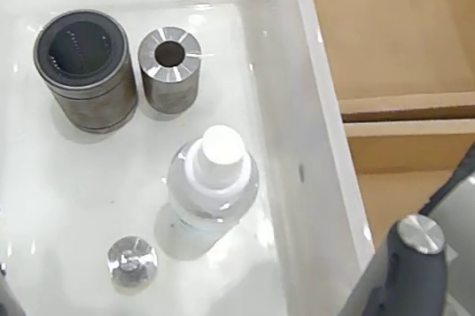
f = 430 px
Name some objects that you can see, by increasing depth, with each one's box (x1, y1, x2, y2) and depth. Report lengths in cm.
1. small metal cap: [107, 236, 158, 290]; 20.8 cm
2. silver metal cylinder: [138, 27, 201, 115]; 26.4 cm
3. dark metal cylinder: [34, 11, 137, 134]; 27.0 cm

